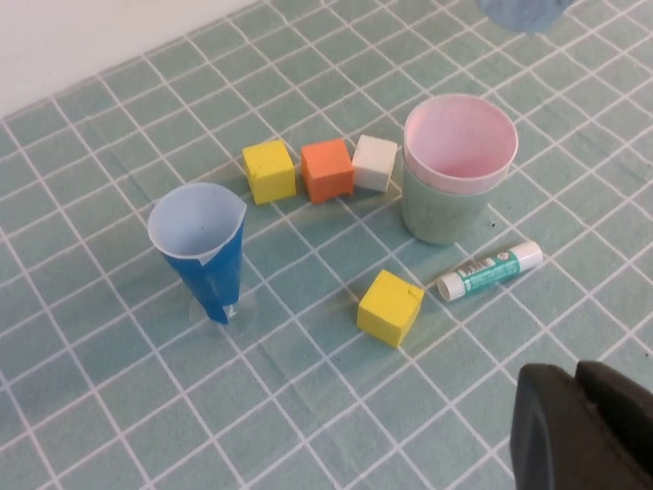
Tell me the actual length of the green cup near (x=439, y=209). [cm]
10.4 centimeters

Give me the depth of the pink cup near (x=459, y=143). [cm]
46.8 centimeters

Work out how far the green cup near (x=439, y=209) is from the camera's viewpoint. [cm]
43.9 centimeters

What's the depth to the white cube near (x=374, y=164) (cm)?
50.8 centimeters

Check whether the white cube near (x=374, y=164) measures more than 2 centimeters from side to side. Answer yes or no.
Yes

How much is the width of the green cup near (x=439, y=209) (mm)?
72 millimeters

